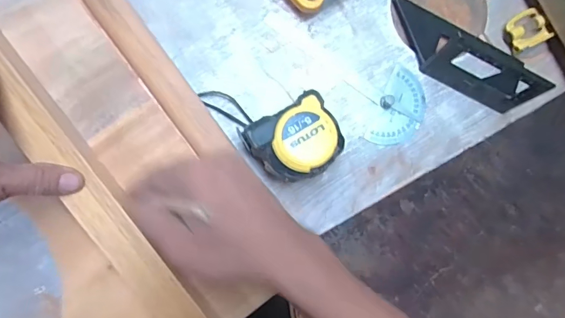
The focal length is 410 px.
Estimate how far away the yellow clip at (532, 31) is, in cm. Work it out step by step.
Edges: (505, 40), (546, 20)
Real span: about 5.1 cm
Span in pixels = sqrt((546 - 505)^2 + (40 - 20)^2) = 46 px
Distance = focal length * real span / span in pixels = 410 * 5.1 / 46 = 45.5 cm
